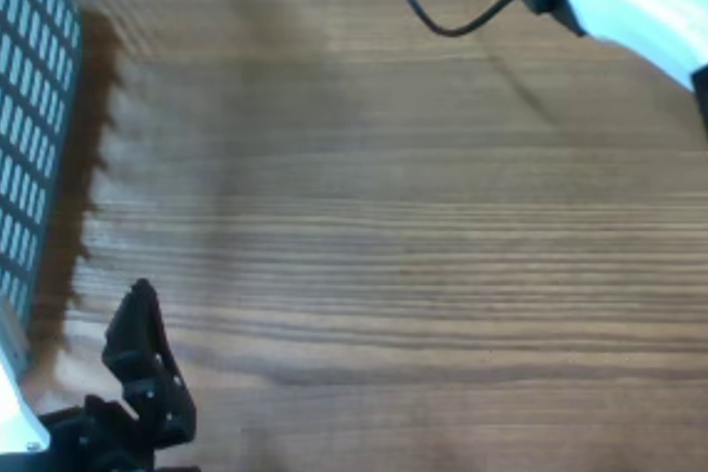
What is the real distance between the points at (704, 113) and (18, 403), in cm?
36.5
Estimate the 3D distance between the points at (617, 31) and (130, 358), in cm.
33.8
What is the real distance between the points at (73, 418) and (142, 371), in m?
0.039
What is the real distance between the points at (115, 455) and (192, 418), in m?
0.044
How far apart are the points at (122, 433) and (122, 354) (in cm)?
3.8
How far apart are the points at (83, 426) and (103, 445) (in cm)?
1.9
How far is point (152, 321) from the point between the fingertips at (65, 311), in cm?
5.6
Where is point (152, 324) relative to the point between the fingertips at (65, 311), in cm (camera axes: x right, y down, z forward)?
5.3, 0.4, -1.7
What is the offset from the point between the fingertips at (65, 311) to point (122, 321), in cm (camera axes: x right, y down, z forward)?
4.7, -0.3, -4.8
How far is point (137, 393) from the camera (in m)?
0.557
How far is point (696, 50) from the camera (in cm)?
58.5
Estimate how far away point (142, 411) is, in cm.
56.7
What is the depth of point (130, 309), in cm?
59.1
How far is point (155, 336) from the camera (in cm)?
60.8
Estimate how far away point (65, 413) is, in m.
0.534
